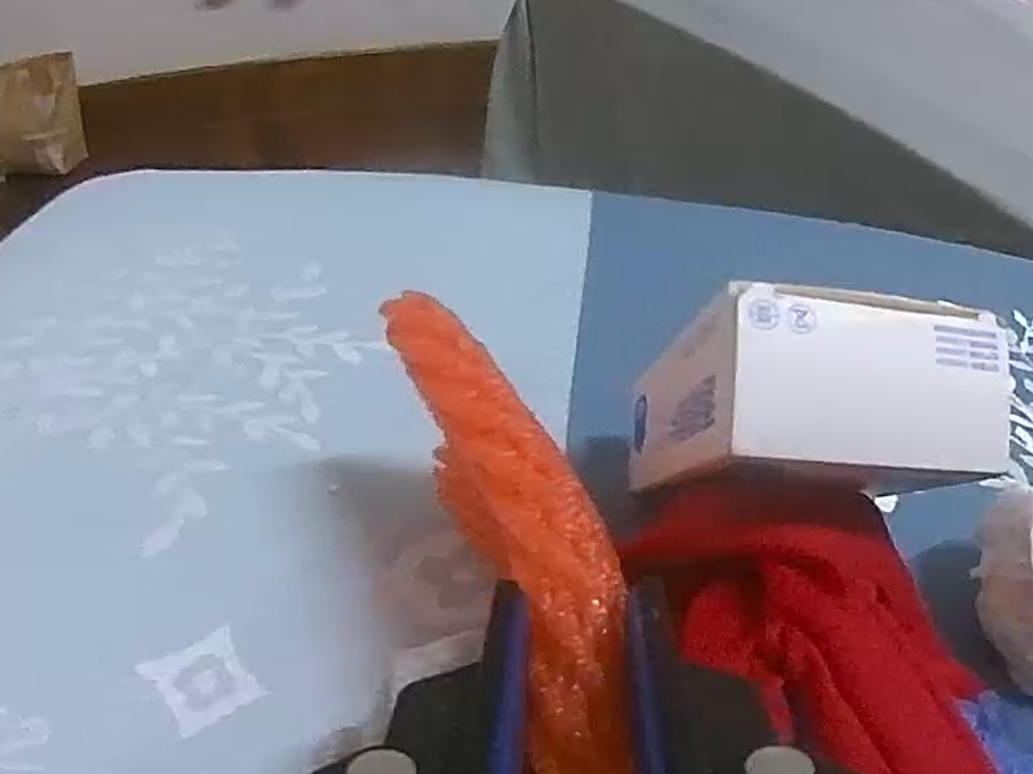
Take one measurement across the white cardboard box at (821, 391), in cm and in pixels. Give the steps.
Actual size ≈ 3.3 cm
Edge pixels: (821, 477), (823, 287)
Apparent size = √((823 - 821)² + (477 - 287)²) = 190 px
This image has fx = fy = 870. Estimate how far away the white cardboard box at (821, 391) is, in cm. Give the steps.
Depth = focal length · actual size / apparent size = 870 · 3.3 / 190 = 15.1 cm
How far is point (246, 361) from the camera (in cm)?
27.6
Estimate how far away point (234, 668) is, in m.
0.18
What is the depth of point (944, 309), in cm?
14.9
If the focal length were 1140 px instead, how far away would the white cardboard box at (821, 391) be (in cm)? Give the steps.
Depth = focal length · actual size / apparent size = 1140 · 3.3 / 190 = 19.8 cm
